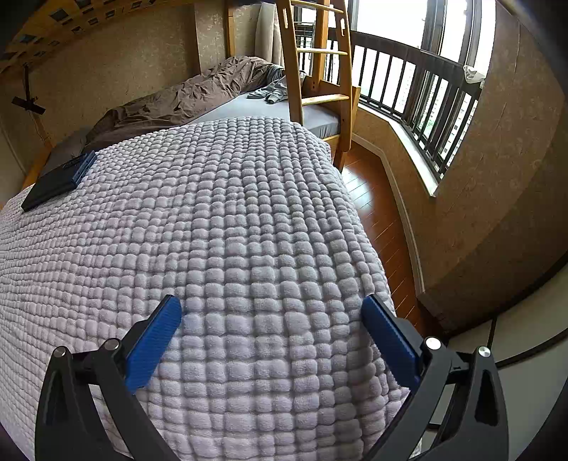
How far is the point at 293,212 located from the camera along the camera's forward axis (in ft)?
0.478

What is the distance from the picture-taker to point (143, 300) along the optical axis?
10.8 cm

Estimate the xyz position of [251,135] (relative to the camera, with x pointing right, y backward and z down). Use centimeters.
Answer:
(-2.5, -21.0, -10.8)

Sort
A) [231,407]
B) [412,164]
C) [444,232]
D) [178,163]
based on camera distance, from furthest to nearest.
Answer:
1. [412,164]
2. [444,232]
3. [178,163]
4. [231,407]

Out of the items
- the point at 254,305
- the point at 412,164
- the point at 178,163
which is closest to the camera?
the point at 254,305

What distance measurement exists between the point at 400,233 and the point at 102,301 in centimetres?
140.5

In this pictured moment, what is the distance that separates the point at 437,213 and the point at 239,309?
1.142m

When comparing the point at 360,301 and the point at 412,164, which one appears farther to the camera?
the point at 412,164

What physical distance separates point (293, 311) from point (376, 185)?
157.3 centimetres

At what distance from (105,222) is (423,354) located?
0.717 feet

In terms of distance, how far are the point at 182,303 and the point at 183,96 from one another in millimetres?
1737

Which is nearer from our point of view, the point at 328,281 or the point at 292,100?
the point at 328,281

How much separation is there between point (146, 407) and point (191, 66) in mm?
2629

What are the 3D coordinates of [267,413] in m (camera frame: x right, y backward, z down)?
(-0.004, -0.079, 0.081)

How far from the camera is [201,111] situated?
1207mm

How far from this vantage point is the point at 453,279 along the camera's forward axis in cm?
71.2

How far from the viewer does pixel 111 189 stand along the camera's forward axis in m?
0.167

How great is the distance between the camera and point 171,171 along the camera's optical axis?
0.175 metres

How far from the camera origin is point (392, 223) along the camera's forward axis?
1.241 metres

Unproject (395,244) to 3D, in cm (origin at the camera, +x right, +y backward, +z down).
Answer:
(69.4, -115.2, 2.4)

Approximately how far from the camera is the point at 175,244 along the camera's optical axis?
0.130 metres

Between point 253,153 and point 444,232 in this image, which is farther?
point 444,232

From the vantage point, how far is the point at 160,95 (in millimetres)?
1330
